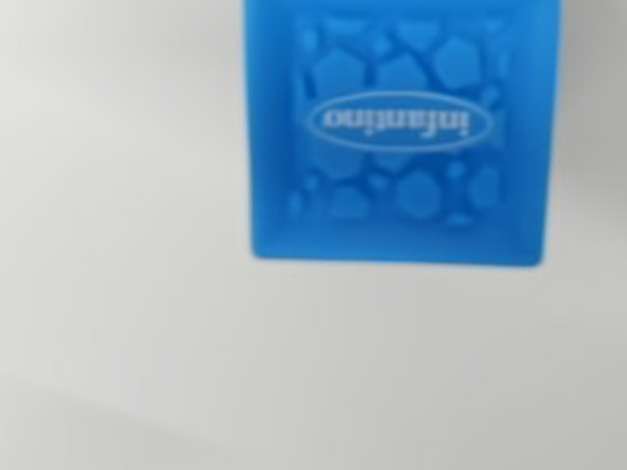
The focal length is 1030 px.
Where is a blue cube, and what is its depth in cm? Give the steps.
Pixel: (402, 49)
Edges: (248, 92), (552, 100)
Size in the image = sqrt((552 - 248)^2 + (100 - 92)^2) = 304 px
Physical size: about 5.3 cm
Depth = focal length * physical size / size in the image = 1030 * 5.3 / 304 = 18.0 cm
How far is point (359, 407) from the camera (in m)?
0.26
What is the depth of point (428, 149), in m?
0.18
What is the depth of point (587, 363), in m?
0.25
